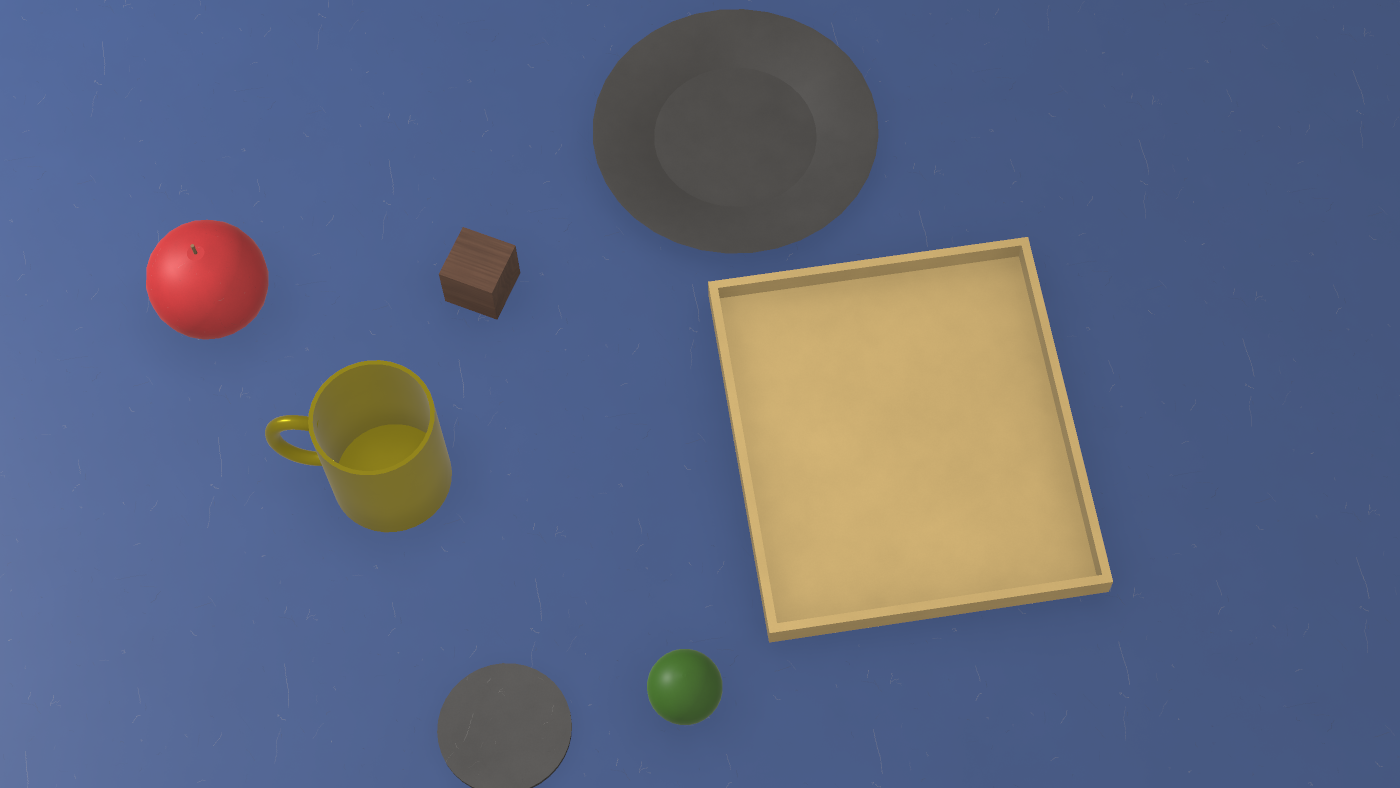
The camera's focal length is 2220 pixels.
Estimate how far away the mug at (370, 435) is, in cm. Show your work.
True size ≈ 11.6 cm
Edge pixels: (319, 389), (443, 500)
Size in pixels = √((443 − 319)² + (500 − 389)²) = 166 px
Distance from the camera = focal length × true size ÷ size in pixels = 2220 × 11.6 ÷ 166 = 155.1 cm
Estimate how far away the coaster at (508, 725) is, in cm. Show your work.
True size ≈ 8.7 cm
Edge pixels: (438, 725), (571, 725)
Size in pixels = 571 − 438 = 133 px
Distance from the camera = focal length × true size ÷ size in pixels = 2220 × 8.7 ÷ 133 = 145.2 cm
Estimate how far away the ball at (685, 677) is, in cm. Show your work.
True size ≈ 4.8 cm
Edge pixels: (685, 649), (685, 724)
Size in pixels = 724 − 649 = 75 px
Distance from the camera = focal length × true size ÷ size in pixels = 2220 × 4.8 ÷ 75 = 142.1 cm
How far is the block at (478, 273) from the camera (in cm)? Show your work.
True size ≈ 5.4 cm
Edge pixels: (466, 308), (492, 237)
Size in pixels = √((492 − 466)² + (308 − 237)²) = 76 px
Distance from the camera = focal length × true size ÷ size in pixels = 2220 × 5.4 ÷ 76 = 157.7 cm
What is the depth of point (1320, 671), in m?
1.47
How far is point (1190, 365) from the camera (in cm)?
156.2
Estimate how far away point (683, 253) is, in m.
1.60
